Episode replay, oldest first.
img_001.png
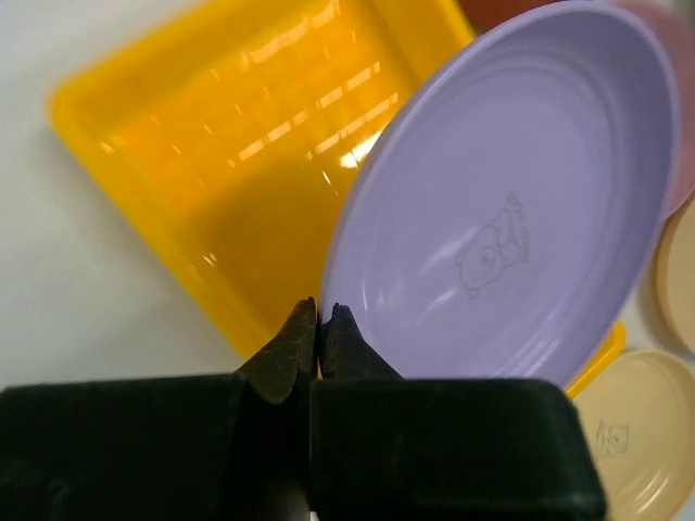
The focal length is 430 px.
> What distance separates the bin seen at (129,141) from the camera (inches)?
11.1
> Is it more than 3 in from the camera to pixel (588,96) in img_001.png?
yep
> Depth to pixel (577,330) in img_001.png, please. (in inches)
8.1
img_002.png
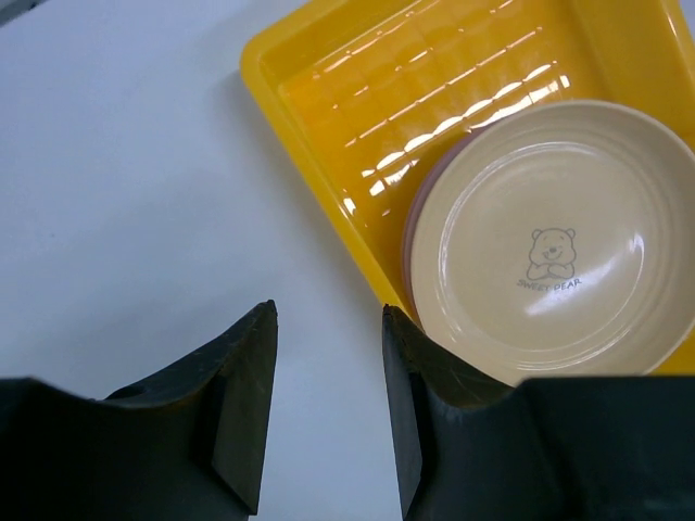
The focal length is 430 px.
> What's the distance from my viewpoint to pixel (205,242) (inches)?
12.3
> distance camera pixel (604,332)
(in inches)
11.3
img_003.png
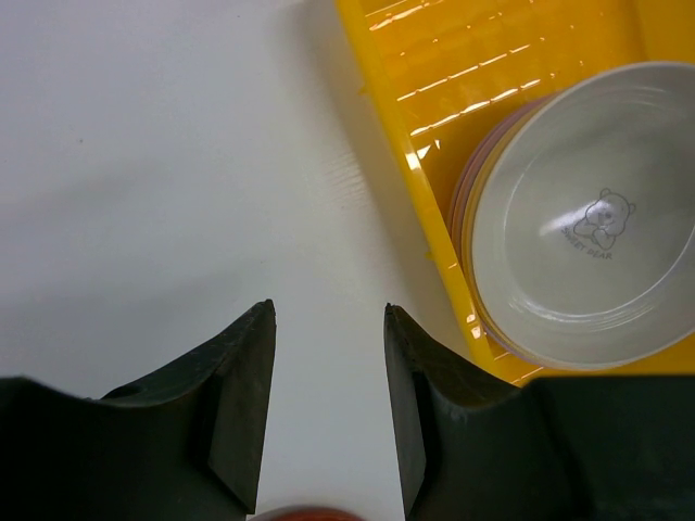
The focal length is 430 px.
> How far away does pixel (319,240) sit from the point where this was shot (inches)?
12.3
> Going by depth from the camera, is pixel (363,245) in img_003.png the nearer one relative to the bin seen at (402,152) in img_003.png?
nope
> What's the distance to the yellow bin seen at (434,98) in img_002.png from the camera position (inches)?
12.1
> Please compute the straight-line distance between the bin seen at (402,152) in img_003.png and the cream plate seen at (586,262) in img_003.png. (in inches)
5.9
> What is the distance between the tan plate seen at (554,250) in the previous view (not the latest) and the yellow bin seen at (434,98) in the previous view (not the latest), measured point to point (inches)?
5.3
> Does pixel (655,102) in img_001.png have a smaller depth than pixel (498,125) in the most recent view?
yep
